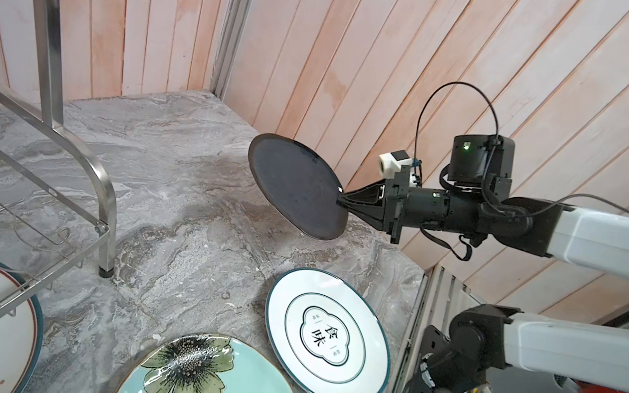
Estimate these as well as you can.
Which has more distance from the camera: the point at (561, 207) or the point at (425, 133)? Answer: The point at (425, 133).
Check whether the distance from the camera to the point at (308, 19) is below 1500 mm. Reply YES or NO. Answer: YES.
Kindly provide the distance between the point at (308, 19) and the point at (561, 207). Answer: ~606 mm.
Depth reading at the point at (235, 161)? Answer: ~649 mm.
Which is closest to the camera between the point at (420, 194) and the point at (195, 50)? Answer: The point at (420, 194).
